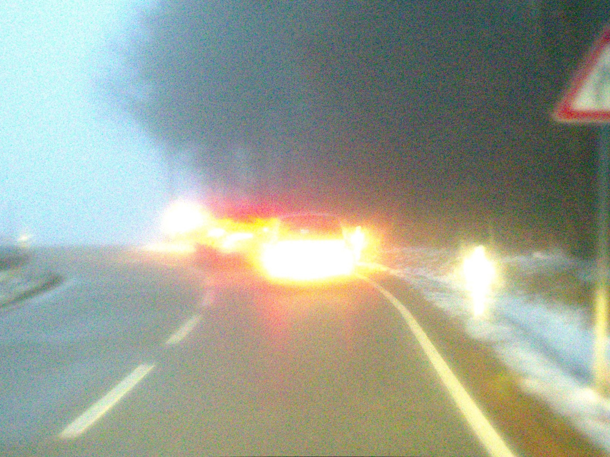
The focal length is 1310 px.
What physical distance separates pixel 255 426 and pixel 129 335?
6721 millimetres

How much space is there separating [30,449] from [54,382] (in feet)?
10.4

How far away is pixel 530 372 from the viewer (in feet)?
37.6

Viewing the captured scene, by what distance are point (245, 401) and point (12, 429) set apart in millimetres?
2012

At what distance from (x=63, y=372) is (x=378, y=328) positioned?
5.07 metres

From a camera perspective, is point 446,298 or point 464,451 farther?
point 446,298

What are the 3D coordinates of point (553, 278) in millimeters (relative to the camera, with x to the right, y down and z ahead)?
(4857, 973, 25534)

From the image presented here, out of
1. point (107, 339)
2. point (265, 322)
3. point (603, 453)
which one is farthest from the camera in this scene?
point (265, 322)

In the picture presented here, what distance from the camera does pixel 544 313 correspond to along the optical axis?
20851 mm

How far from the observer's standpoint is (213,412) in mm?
9724

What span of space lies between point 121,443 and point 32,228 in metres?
23.9

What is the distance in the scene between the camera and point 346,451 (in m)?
8.24

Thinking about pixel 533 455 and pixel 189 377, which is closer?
pixel 533 455

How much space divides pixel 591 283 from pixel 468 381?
40.3ft

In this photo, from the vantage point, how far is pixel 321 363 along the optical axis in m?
12.5

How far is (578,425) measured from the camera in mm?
8878

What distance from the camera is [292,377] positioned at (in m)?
11.7

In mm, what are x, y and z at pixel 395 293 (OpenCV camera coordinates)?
(1559, 1109, 22361)

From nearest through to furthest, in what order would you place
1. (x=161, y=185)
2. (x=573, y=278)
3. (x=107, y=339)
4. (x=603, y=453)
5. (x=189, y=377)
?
(x=603, y=453), (x=189, y=377), (x=107, y=339), (x=573, y=278), (x=161, y=185)

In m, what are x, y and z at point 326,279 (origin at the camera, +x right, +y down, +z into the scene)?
(0.38, 0.87, 22.36)

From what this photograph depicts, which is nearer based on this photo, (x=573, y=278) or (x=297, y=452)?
(x=297, y=452)

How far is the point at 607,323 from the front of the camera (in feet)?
61.5

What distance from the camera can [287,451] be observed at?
8.22 meters
